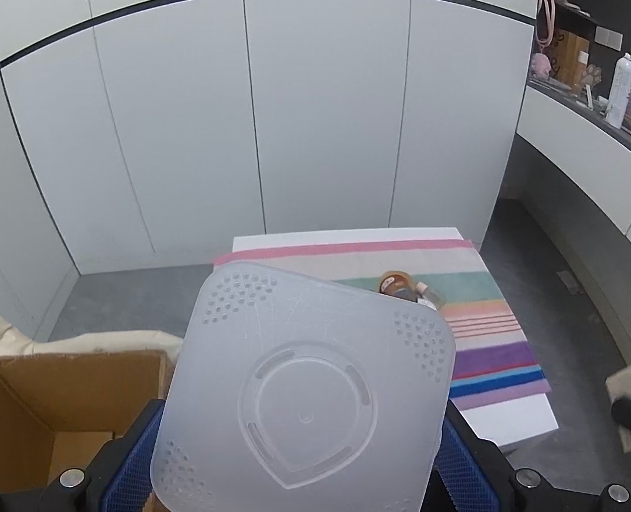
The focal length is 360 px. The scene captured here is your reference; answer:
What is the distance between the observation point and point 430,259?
751 millimetres

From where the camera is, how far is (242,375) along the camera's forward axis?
0.094 meters

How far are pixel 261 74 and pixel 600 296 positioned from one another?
1.613 meters

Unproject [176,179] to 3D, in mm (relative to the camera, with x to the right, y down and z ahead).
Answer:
(-475, -279, 1162)

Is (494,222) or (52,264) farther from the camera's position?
(494,222)

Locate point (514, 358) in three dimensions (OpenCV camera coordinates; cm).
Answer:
(36.0, 16.9, 55.0)

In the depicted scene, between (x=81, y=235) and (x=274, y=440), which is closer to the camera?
(x=274, y=440)

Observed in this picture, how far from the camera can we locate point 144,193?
118.2 cm

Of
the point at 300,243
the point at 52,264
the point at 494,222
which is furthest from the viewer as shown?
the point at 494,222

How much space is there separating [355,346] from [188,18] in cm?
108.6

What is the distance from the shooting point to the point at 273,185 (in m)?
1.211

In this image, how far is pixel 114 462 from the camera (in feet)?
0.217

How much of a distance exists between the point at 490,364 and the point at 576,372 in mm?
831

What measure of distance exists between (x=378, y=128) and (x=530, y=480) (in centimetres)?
114.3

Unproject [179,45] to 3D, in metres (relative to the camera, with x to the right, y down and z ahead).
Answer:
(-0.381, -0.639, 0.872)

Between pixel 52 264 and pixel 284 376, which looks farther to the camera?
pixel 52 264

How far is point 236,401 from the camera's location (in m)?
0.091

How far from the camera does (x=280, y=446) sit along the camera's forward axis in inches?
3.36

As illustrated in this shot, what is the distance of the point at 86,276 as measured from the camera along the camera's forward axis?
1.378 m

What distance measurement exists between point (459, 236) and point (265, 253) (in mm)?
461

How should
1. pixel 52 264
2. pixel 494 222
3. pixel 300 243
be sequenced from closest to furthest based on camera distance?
1. pixel 300 243
2. pixel 52 264
3. pixel 494 222

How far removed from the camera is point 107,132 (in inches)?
39.89

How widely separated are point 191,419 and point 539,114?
124.7 cm
